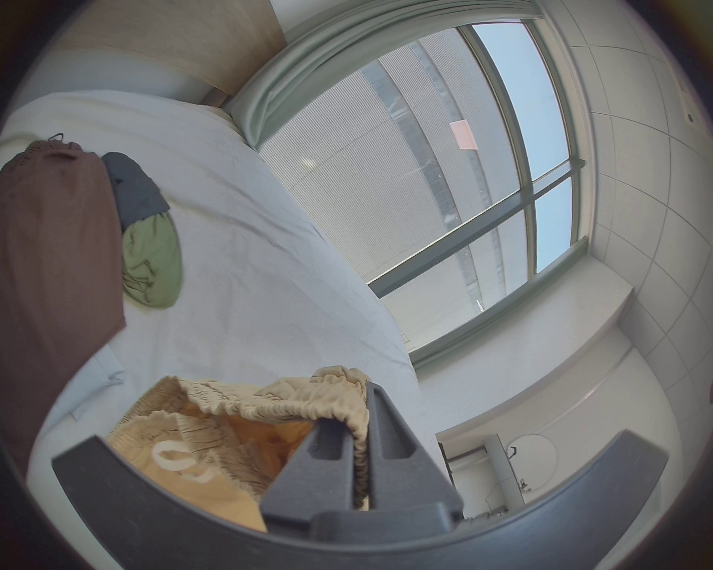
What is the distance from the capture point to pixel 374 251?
1.462 meters

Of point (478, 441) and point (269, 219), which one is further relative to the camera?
point (478, 441)

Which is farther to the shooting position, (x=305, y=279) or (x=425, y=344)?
(x=425, y=344)

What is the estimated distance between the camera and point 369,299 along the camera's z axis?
1247mm

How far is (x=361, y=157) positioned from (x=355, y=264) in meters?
0.775

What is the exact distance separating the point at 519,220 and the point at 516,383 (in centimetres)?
149.8

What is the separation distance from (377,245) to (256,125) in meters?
1.095

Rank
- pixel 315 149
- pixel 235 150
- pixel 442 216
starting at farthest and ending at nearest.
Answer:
pixel 442 216 > pixel 315 149 > pixel 235 150

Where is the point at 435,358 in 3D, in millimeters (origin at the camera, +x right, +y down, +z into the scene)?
(863, 797, 1924)

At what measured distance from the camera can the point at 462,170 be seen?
1.166 m

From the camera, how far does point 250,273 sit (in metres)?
0.399

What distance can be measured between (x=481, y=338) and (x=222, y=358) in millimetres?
2216

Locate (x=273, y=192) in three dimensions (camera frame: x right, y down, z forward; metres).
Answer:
(-0.366, -0.411, 0.757)

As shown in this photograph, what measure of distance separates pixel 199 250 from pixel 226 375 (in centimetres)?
23.2

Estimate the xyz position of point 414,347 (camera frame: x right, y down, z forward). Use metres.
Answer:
(0.669, 0.715, 2.088)

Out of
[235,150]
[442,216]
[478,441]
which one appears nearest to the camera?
[235,150]

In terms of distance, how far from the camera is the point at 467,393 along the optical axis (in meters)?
1.550

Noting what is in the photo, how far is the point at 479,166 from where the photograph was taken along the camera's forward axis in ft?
3.783

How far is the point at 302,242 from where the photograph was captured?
769mm

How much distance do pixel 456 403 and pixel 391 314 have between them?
3.656ft

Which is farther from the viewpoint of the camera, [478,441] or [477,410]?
[478,441]

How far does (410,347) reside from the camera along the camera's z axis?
6.824 feet

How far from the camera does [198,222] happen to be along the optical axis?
31.5 cm
